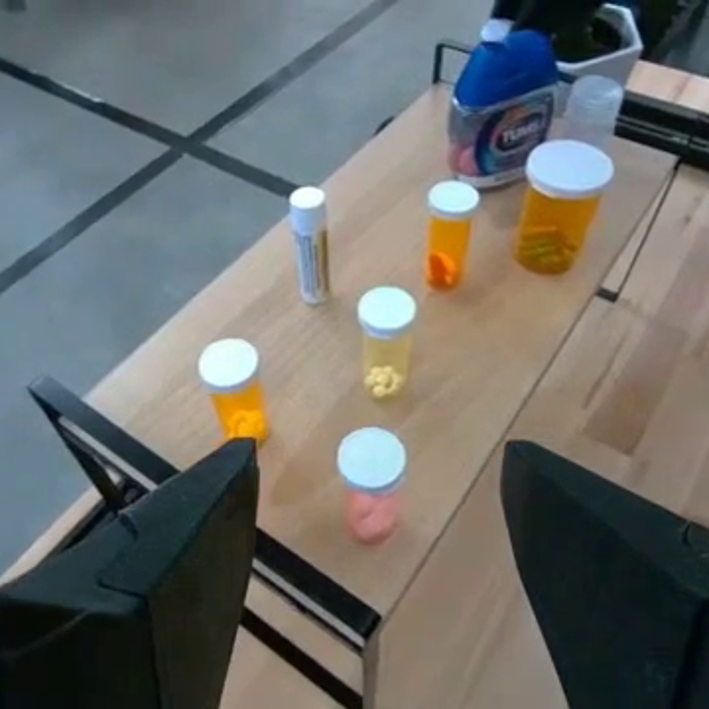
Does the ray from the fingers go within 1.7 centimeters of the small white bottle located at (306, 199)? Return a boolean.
false
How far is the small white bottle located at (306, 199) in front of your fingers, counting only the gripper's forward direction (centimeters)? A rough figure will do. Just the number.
24
